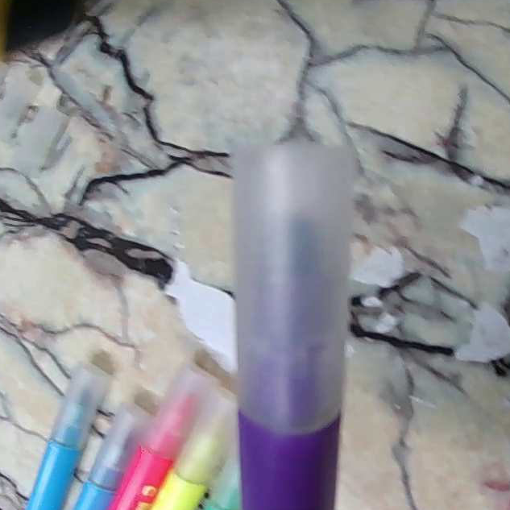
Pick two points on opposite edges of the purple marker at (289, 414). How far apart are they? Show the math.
True size ≈ 1.3 cm
Endpoints: (240, 414), (339, 414)
Size in the image = 339 - 240 = 99 px
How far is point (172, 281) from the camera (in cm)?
21.3
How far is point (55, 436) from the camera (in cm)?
20.3
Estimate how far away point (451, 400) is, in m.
0.177
